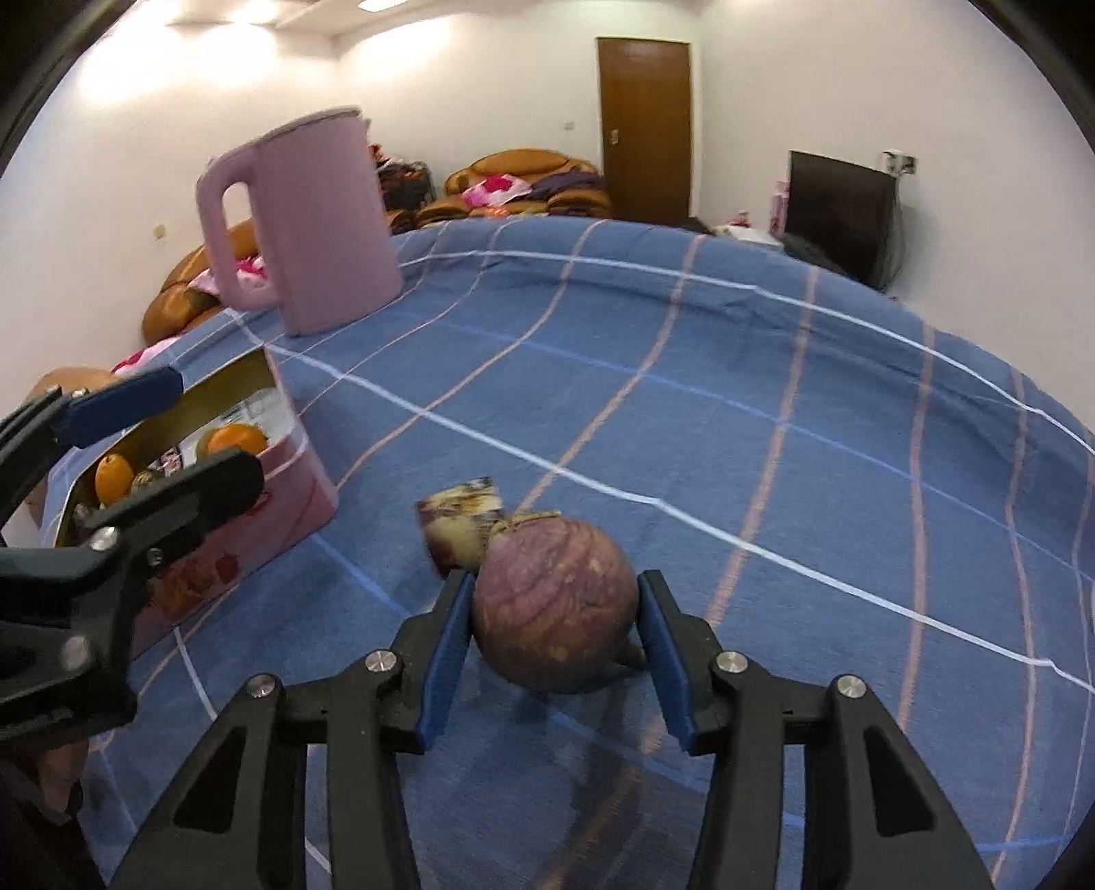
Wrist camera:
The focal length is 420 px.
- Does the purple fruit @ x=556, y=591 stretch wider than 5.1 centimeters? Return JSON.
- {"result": false}
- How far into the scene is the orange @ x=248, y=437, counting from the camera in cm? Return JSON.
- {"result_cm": 19.0}
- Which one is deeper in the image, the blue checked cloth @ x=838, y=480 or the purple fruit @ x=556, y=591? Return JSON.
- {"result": "blue checked cloth"}
